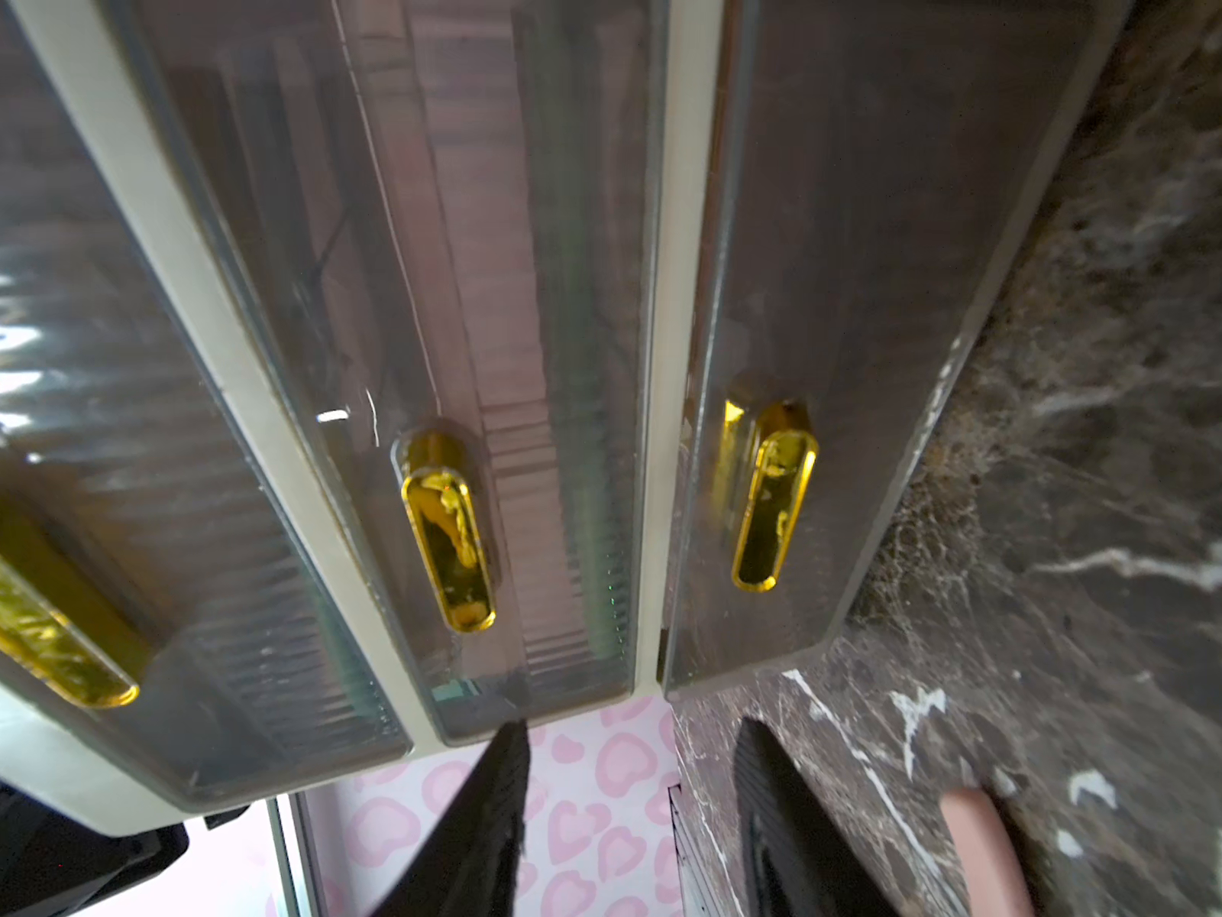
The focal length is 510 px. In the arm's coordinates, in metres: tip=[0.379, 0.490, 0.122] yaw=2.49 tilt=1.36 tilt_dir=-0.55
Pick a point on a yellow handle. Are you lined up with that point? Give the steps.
Yellow handle: at (49, 603)
Spot straight below the gripper: (1096, 654)
Gap right in the picture ~ -0.032 m
Gap up in the picture ~ 0.024 m
Picture right, in the arm's axes = (cos(yaw), sin(yaw)) = (cos(2.49), sin(2.49)) = (-0.795, 0.606)
Picture up, in the arm's axes = (-sin(yaw), cos(yaw)) = (-0.606, -0.795)
Move = gap right * picture right + gap up * picture up = -0.032 * (-0.795, 0.606) + 0.024 * (-0.606, -0.795) = (0.011, -0.038) m
Target = tip + move = (0.379, 0.490) + (0.011, -0.038) = (0.390, 0.452) m
Length of the move = sqrt(0.011**2 + (-0.038)**2) = 0.040 m
Lined up (within 0.02 m)? 0.040 >= 0.02, so no
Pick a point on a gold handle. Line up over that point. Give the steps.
Gold handle: at (436, 466)
Spot straight below the gripper: (1096, 654)
Gap right in the picture ~ -0.034 m
Gap up in the picture ~ 0.042 m
Picture right, in the arm's axes = (cos(yaw), sin(yaw)) = (cos(2.49), sin(2.49)) = (-0.795, 0.606)
Picture up, in the arm's axes = (-sin(yaw), cos(yaw)) = (-0.606, -0.795)
Move = gap right * picture right + gap up * picture up = -0.034 * (-0.795, 0.606) + 0.042 * (-0.606, -0.795) = (0.002, -0.054) m
Target = tip + move = (0.379, 0.490) + (0.002, -0.054) = (0.381, 0.436) m
Length of the move = sqrt(0.002**2 + (-0.054)**2) = 0.054 m
Lined up before moving (within 0.02 m)? 0.054 >= 0.02, so no
